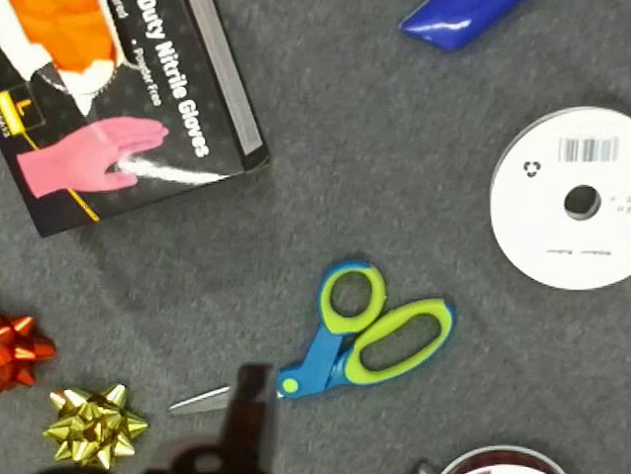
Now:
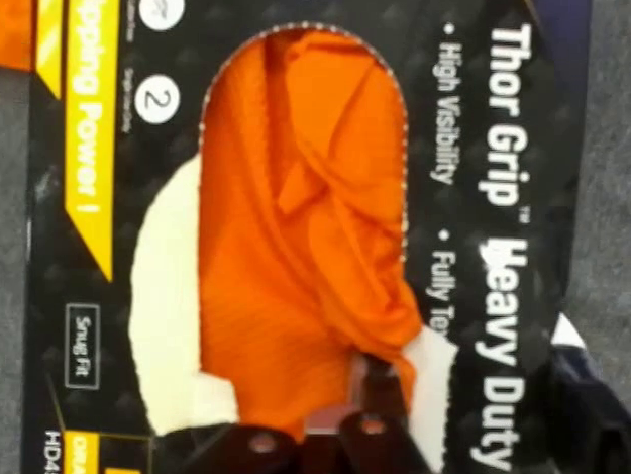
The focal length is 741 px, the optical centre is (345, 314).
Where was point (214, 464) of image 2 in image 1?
on the gripper
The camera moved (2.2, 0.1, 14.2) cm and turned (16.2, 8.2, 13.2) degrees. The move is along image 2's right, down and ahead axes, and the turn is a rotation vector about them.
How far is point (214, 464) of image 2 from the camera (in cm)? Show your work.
Same point in image 1: it moves with the camera, so can't triangulate
Depth ≈ 11.3 cm
